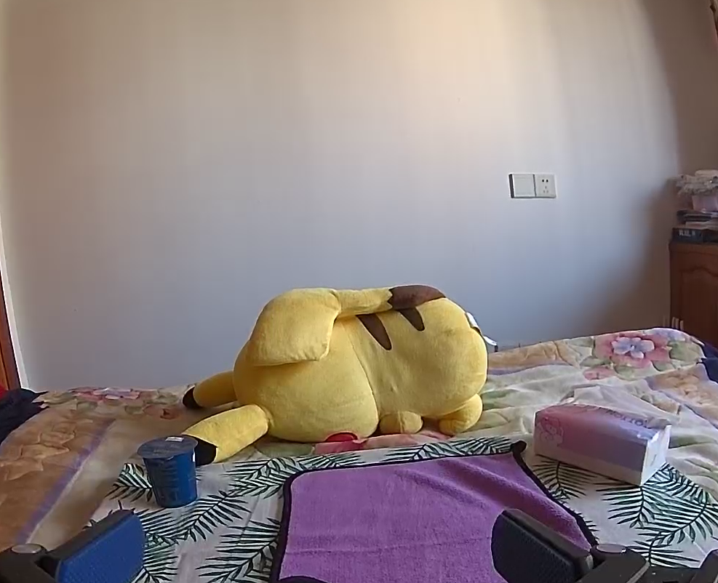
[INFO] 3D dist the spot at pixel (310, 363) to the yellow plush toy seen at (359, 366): 7.6 cm
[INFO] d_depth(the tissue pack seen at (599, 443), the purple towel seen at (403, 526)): 7.6 cm
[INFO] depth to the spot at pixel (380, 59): 174.4 cm
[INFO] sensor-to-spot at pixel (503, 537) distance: 12.2 cm
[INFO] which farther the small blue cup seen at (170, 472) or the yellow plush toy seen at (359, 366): The yellow plush toy
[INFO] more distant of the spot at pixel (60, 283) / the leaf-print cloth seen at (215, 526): The spot at pixel (60, 283)
